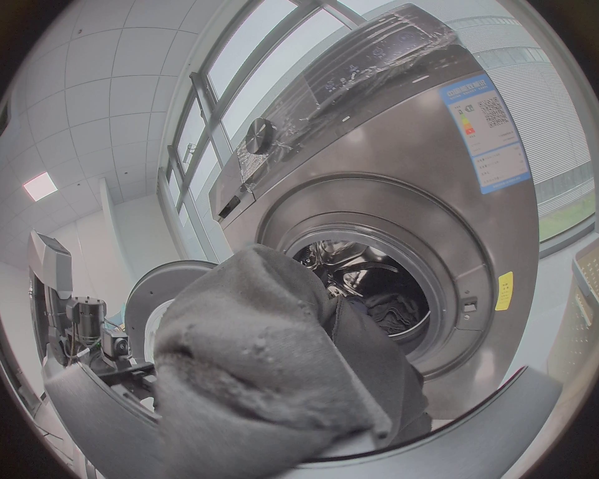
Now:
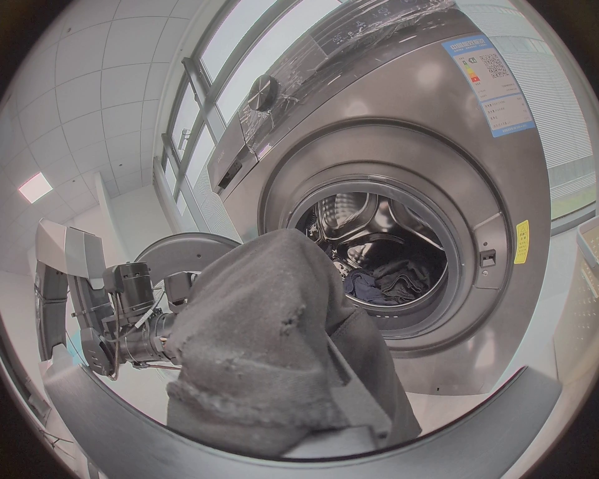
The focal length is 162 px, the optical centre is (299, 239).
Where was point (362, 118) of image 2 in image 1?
[350, 173]
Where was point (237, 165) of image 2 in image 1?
[236, 199]
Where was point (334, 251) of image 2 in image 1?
[330, 275]
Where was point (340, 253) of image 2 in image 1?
[336, 278]
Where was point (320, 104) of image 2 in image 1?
[312, 155]
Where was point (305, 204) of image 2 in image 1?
[298, 245]
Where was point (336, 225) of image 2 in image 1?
[333, 252]
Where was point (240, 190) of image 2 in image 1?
[239, 222]
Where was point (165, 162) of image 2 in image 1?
[169, 173]
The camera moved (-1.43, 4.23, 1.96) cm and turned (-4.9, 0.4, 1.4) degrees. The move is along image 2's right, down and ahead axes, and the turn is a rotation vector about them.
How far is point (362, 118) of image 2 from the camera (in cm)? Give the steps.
Match in image 1: (350, 173)
Lens distortion: too large to triangulate
Estimated depth ≈ 15.0 cm
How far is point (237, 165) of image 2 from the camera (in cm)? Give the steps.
Match in image 1: (236, 199)
Lens distortion: too large to triangulate
Estimated depth ≈ 29.8 cm
